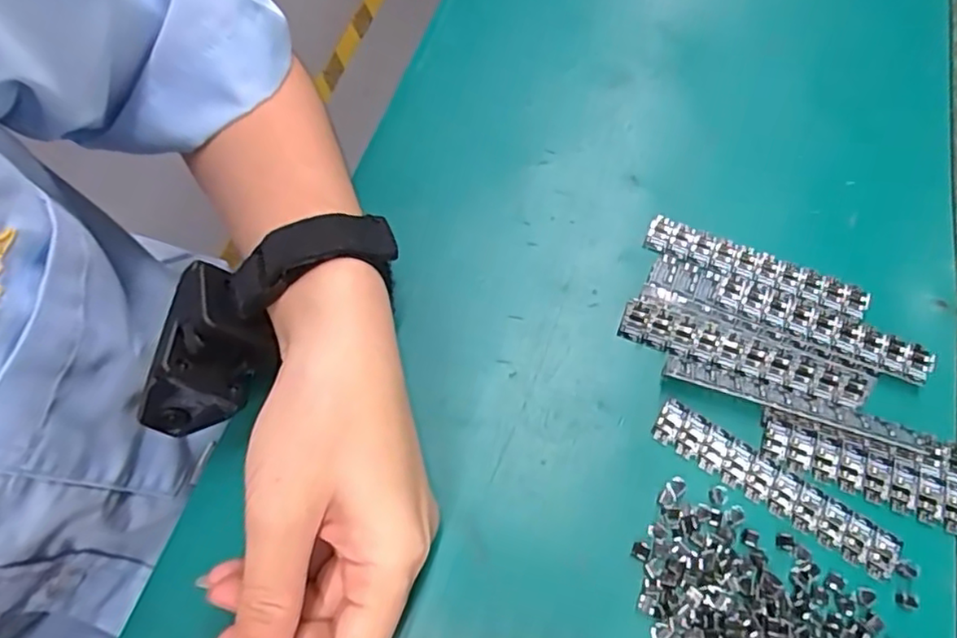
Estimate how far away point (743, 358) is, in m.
0.270
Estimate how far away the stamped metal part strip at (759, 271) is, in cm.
29.8
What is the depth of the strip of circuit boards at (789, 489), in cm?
25.6
